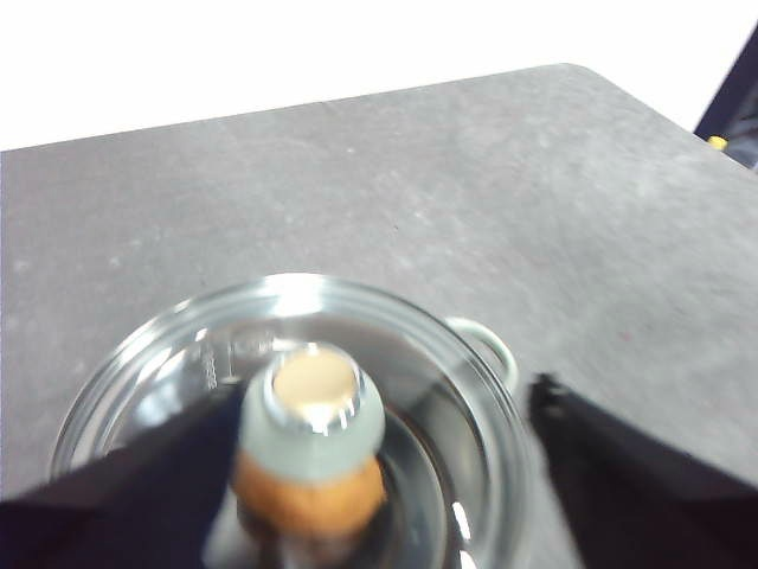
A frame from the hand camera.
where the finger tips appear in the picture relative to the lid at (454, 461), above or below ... Above
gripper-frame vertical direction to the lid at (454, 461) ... Down
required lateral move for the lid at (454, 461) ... Right
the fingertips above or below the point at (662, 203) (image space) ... Below
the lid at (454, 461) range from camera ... 14.2 inches
